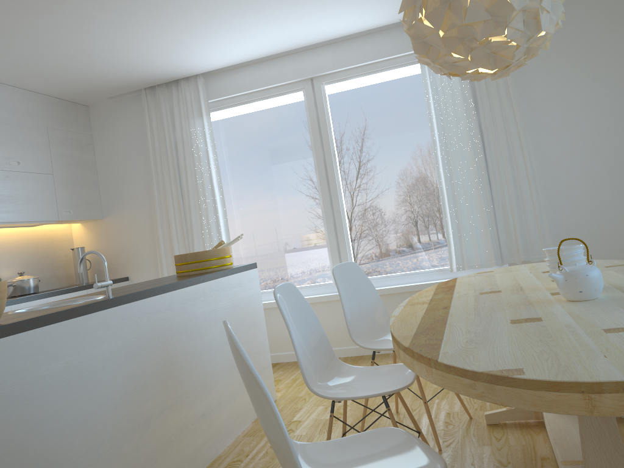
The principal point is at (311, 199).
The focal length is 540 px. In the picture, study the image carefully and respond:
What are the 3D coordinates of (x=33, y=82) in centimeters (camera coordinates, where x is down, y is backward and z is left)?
(-99, -454, 235)

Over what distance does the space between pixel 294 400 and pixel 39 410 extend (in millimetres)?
2081

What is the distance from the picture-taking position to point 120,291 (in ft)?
8.88

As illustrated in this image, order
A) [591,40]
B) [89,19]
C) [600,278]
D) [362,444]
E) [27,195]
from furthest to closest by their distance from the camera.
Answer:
1. [27,195]
2. [591,40]
3. [89,19]
4. [600,278]
5. [362,444]

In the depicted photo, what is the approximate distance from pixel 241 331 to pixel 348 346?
152 centimetres

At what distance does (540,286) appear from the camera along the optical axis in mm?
2232

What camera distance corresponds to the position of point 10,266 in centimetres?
469

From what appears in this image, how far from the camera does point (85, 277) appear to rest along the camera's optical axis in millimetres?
5195

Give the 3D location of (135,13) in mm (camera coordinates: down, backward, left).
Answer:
(-1232, -3566, 1166)

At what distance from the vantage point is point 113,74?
4631mm

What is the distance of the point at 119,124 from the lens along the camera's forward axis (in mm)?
5331

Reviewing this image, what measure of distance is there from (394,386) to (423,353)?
68 cm

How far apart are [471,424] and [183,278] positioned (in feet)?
5.69

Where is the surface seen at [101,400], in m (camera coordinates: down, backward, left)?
(0.78, -2.11, 0.83)

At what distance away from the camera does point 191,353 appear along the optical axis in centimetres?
279

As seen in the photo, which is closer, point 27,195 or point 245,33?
point 245,33

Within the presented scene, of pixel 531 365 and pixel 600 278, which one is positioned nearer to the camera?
pixel 531 365

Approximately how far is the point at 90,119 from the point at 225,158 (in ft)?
4.96

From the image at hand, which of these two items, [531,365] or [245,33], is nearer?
[531,365]

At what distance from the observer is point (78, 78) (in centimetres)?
460

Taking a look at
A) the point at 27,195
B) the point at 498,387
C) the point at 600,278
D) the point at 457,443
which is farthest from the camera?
the point at 27,195

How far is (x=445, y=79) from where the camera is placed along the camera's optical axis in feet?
14.3

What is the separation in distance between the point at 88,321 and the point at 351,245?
2893 millimetres
